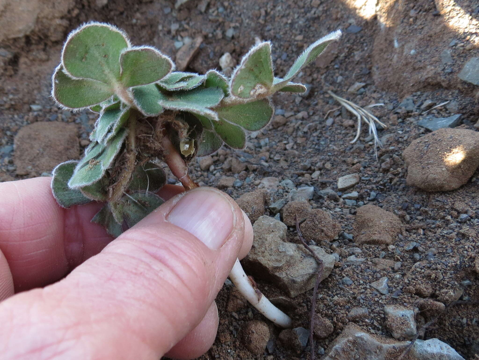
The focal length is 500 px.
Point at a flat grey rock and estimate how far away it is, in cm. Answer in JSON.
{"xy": [440, 122], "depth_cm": 21.1}
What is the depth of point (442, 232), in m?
0.179
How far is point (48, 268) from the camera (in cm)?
18.4
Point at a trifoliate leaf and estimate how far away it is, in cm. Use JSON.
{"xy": [95, 52], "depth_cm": 13.2}
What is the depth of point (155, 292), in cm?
13.1
